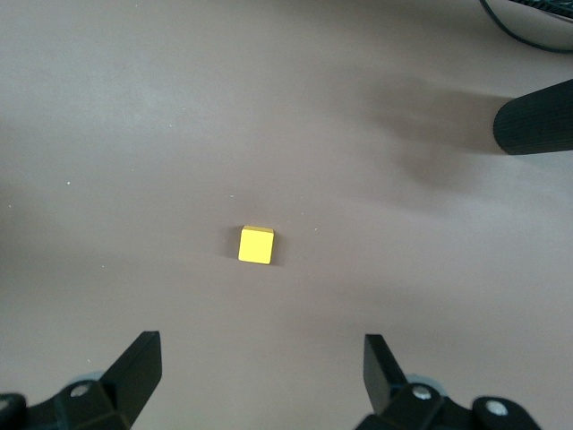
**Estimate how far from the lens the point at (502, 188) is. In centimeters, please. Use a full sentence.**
Seen from the camera, the point at (502, 188) lies at a depth of 59.9 cm.

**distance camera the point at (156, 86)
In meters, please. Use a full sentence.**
Seen from the camera, the point at (156, 86) lies at a depth of 0.551 m.

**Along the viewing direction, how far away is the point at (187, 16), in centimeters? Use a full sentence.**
From the lens, the point at (187, 16) is about 54.2 cm away.

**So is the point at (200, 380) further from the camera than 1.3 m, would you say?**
no

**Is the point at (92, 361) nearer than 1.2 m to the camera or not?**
yes

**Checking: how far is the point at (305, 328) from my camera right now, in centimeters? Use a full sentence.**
The distance between the lens and the point at (305, 328) is 61.0 cm.

